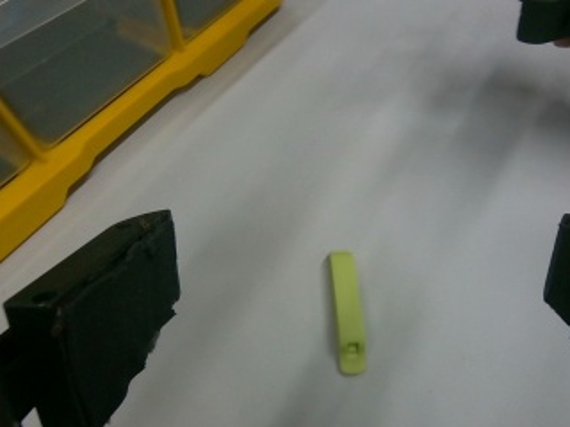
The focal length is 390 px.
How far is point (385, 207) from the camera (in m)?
0.248
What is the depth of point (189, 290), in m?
0.209
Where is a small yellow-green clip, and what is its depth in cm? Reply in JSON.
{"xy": [350, 326], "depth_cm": 19.4}
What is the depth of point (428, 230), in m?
0.241
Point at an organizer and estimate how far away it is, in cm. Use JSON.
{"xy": [66, 66], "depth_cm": 20.8}
